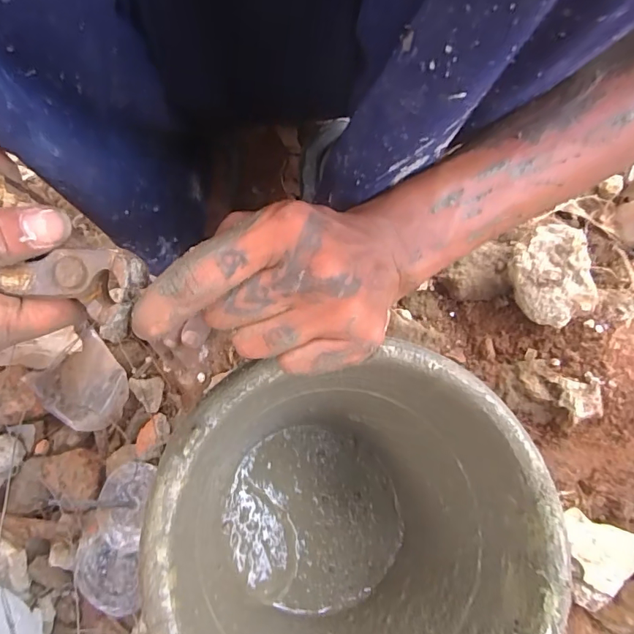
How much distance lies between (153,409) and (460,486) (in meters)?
0.340

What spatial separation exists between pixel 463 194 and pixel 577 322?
0.956 feet

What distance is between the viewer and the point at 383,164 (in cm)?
23.7

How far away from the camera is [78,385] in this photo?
514 mm

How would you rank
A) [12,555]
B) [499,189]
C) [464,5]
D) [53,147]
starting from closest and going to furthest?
1. [464,5]
2. [53,147]
3. [499,189]
4. [12,555]

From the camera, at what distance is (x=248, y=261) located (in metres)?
0.186

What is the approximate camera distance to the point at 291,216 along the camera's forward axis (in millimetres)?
187

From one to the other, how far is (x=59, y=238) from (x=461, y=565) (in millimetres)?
388

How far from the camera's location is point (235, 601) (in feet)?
1.241

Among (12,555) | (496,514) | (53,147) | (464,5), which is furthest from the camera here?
(12,555)

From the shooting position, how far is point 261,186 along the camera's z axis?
0.578 m

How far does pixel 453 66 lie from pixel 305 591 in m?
0.451

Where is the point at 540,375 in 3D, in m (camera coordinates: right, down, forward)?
(0.221, 0.062, 0.479)

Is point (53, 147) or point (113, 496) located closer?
point (53, 147)

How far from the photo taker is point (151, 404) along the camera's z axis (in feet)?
1.690

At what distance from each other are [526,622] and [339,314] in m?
0.274

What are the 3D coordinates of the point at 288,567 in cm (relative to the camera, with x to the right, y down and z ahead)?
(-3.0, 25.6, 43.8)

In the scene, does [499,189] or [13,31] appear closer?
[13,31]

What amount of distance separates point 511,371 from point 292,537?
28.5 centimetres

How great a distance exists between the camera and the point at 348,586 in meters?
0.446

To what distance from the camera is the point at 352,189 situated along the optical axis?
0.881 feet

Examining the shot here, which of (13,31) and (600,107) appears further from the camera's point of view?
(600,107)

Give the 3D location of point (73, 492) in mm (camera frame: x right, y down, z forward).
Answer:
(-273, 197, 468)
